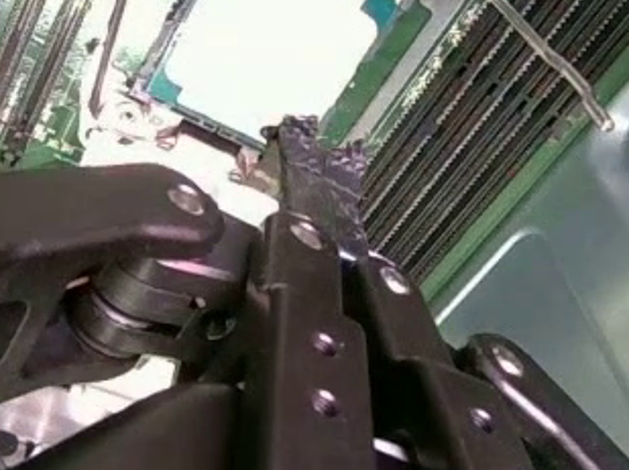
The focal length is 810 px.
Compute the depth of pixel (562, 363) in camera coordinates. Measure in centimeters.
20.8 cm.
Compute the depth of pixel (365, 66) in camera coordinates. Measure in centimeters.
21.3 cm.
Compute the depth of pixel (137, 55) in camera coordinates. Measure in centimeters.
20.3 cm.
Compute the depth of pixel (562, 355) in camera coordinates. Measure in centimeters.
20.9 cm.
